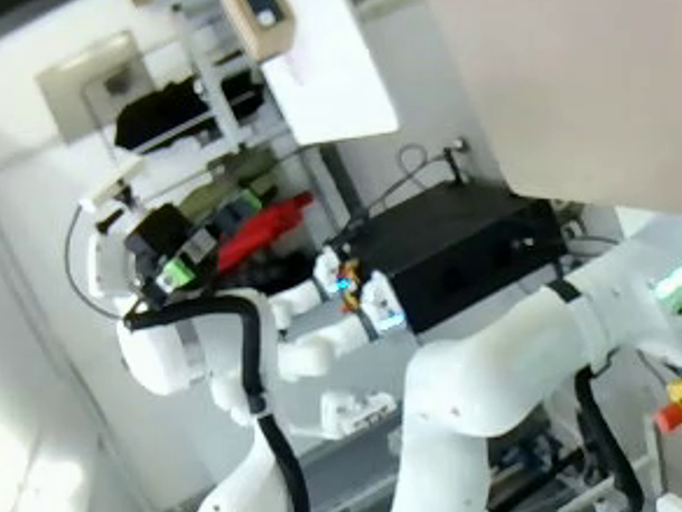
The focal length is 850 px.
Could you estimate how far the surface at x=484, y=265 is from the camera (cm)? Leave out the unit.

282

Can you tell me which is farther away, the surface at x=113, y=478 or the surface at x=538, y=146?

surface at x=113, y=478

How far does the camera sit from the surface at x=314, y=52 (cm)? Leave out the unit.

197

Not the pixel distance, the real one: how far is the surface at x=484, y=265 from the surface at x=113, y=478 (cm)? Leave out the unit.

351

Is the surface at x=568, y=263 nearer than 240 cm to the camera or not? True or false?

False

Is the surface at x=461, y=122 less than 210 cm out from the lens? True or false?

False

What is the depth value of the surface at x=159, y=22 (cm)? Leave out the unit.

532

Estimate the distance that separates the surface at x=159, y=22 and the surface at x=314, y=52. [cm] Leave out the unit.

368

